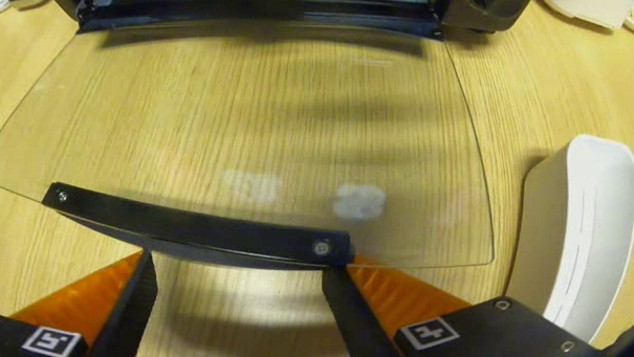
Give me the direct distance from the point at (218, 311) to the point at (341, 21). Answer in m.
Answer: Around 0.198 metres, point to point.
Is the point at (82, 84) at a shallower depth than the point at (218, 311)?
Answer: nope
dist the point at (512, 123) to the point at (258, 123) in m?
Answer: Around 0.157 metres, point to point.
What's the depth to the point at (341, 21) in m?
Answer: Maybe 0.184 metres.
Estimate depth: the point at (512, 123). Answer in m.
Answer: 0.187 metres.
Camera distance of the point at (52, 47) in m?
Answer: Somewhere near 0.204 metres.
Please compute the straight-line distance between the point at (52, 47) and the point at (82, 84). Answer in m.
Answer: I'd say 0.073 metres.
